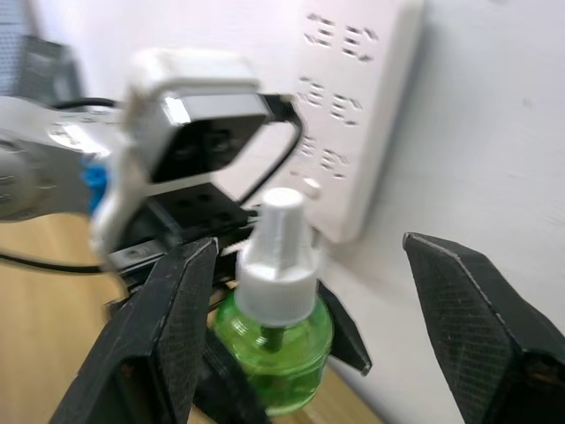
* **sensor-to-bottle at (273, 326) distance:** 123 mm
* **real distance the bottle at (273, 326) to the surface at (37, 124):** 189 mm
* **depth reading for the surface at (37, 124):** 203 mm
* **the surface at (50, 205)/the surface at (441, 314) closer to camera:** the surface at (441, 314)
